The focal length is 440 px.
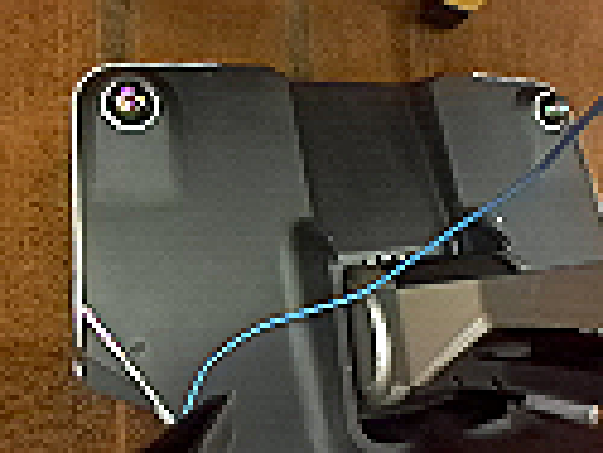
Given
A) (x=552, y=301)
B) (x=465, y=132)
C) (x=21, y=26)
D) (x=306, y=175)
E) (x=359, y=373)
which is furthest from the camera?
(x=21, y=26)

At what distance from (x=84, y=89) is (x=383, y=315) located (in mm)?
353

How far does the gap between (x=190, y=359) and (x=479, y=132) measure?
0.439 m

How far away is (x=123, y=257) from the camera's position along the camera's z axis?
391 mm

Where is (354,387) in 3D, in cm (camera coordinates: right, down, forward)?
(4.6, 14.2, 38.4)

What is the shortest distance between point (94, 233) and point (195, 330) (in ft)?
0.413

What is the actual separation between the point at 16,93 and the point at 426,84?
23.58 inches

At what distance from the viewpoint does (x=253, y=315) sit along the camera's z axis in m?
0.399

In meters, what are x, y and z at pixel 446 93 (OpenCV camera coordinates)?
(0.184, -0.169, 0.561)

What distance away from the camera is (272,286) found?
41.2 centimetres

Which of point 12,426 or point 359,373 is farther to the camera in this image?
point 12,426

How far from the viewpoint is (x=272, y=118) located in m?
0.472

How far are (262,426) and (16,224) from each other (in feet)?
1.611

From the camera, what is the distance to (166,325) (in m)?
0.384

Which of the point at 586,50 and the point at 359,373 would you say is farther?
the point at 586,50

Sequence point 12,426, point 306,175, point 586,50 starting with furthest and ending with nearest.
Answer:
point 586,50
point 12,426
point 306,175

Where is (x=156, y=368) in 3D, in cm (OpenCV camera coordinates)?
(-12.4, 12.2, 37.3)

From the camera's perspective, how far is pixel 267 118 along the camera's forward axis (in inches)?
18.49

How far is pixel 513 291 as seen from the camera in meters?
0.259

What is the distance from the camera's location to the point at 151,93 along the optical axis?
1.404ft

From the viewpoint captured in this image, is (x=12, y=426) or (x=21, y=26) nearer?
(x=12, y=426)

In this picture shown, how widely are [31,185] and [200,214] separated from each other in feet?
1.243

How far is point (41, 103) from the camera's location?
0.662 meters
